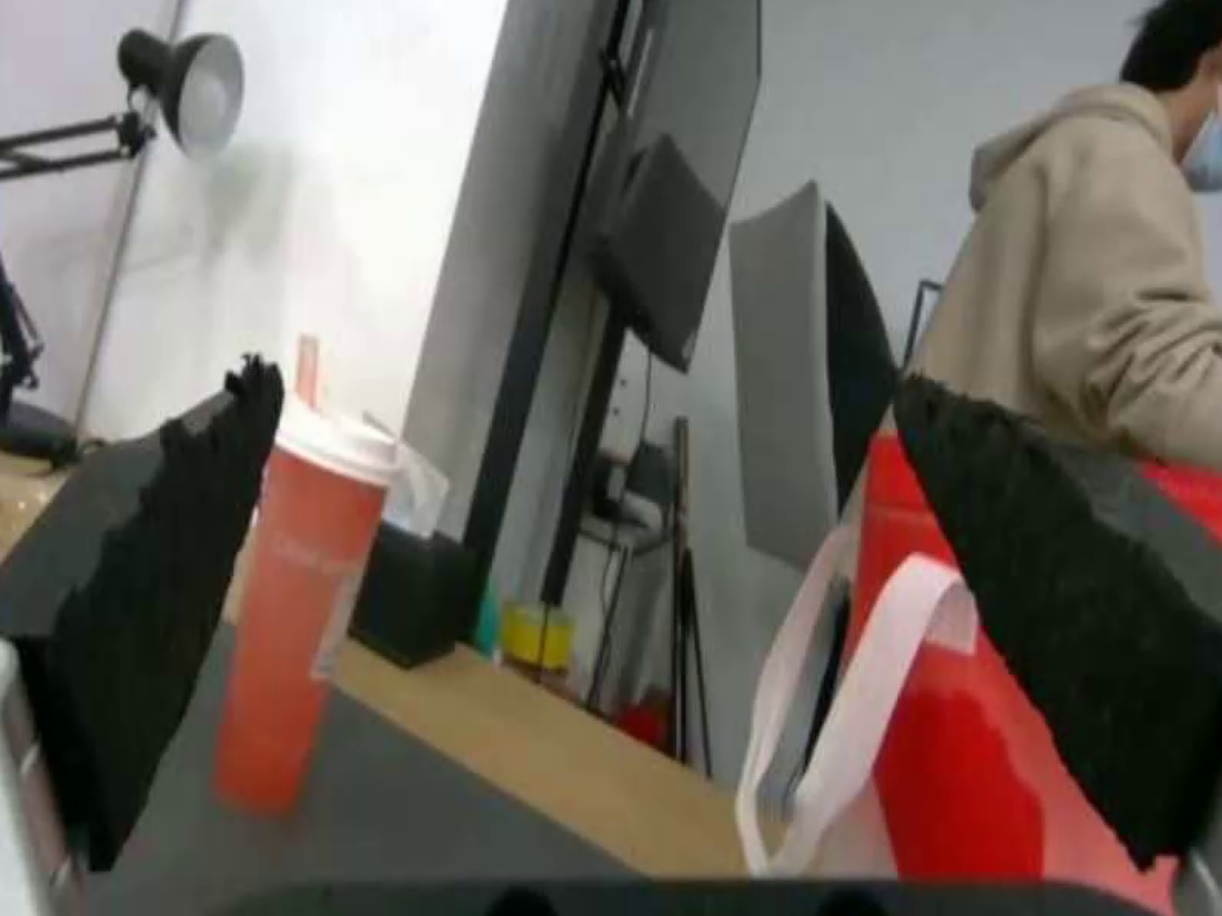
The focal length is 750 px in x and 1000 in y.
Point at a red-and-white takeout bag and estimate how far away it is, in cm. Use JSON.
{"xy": [961, 701], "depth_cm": 24.9}
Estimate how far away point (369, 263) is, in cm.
98.7
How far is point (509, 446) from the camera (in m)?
1.085
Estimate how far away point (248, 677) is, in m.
0.449
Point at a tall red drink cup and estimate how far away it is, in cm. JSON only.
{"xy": [291, 606], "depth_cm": 44.7}
